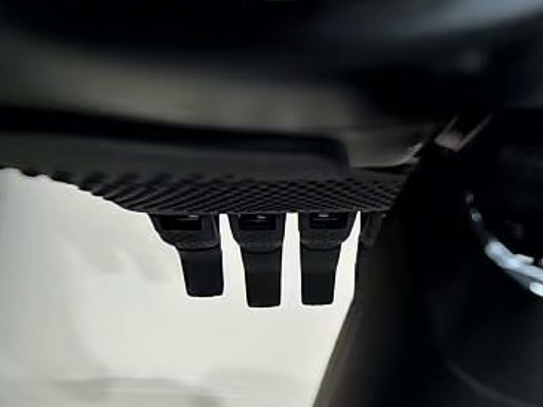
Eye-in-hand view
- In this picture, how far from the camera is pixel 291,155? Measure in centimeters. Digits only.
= 6.9
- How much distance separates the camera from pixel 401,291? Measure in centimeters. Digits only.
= 7.0
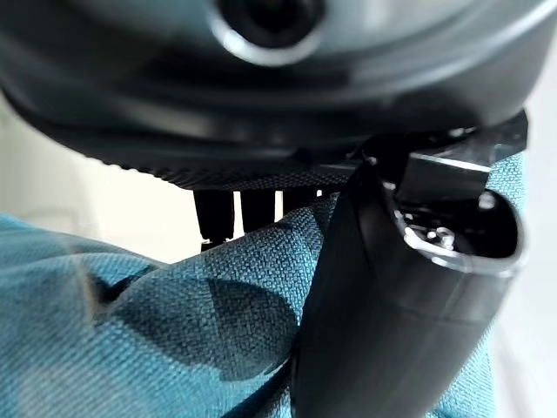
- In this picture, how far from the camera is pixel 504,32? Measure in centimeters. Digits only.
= 4.7
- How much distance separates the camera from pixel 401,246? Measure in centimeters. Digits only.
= 6.1
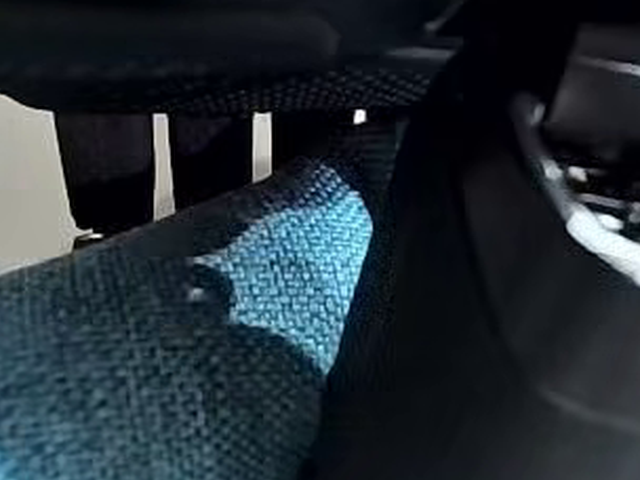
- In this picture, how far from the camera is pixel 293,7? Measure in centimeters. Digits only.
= 6.2
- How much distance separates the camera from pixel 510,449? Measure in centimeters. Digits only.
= 7.4
